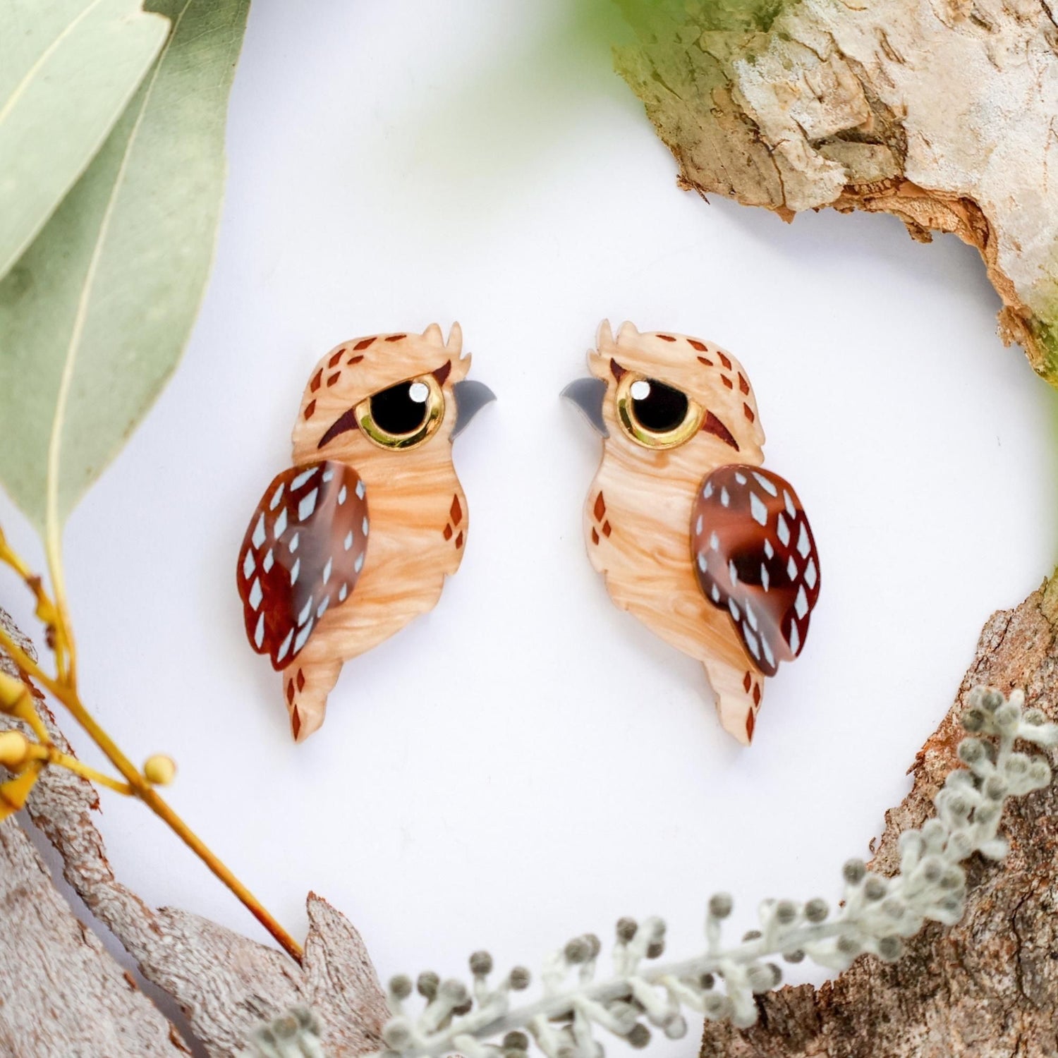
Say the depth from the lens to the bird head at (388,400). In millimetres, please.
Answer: 169
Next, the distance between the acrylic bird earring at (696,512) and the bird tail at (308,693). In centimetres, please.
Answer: 4.8
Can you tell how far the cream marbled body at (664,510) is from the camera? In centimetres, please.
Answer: 16.9
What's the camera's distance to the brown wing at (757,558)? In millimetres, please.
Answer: 167
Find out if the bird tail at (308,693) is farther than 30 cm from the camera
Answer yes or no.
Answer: no
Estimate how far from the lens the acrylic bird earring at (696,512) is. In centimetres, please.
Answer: 16.8
